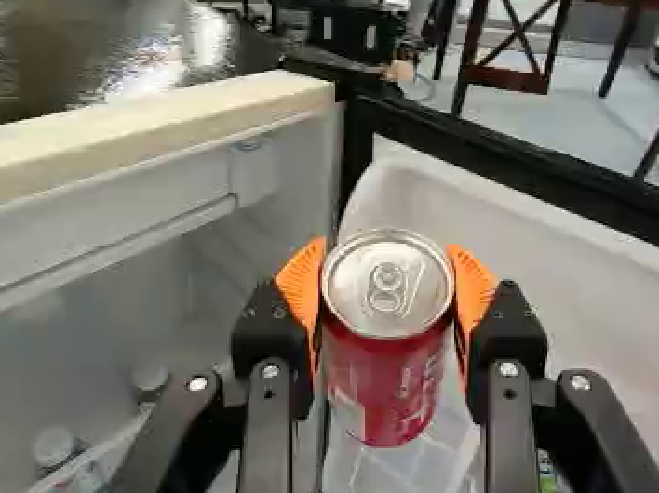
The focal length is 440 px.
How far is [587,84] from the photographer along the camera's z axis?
9.048ft

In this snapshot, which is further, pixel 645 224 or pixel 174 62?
pixel 174 62

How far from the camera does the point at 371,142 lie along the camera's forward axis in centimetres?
38.2

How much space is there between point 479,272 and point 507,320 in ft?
0.108

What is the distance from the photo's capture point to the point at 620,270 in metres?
0.285

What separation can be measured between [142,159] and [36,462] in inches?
17.06

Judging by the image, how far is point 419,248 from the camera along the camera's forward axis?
19.3 centimetres

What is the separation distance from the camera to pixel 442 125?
1.092ft

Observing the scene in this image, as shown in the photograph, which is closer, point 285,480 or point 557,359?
point 285,480

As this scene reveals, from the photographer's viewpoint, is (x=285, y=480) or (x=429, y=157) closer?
(x=285, y=480)

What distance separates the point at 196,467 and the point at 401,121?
0.951 ft

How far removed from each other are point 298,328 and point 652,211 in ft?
0.842

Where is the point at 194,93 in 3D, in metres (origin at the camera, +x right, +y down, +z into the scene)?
(-0.098, -0.114, 0.334)

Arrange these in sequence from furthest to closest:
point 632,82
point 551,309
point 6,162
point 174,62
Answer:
point 632,82 → point 174,62 → point 551,309 → point 6,162

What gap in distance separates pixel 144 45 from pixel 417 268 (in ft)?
1.194

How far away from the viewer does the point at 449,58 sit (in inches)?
117.22

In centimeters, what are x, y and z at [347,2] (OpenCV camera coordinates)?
(6.3, -89.3, 153.7)

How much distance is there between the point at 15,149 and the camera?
26.6 cm

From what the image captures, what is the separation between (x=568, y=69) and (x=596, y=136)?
48.42 inches

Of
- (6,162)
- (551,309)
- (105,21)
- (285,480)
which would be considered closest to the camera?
(285,480)

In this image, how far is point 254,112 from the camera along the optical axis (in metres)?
0.332

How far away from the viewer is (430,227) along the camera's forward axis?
366 millimetres

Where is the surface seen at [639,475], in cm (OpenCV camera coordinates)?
(6.8, 5.1, 9.5)
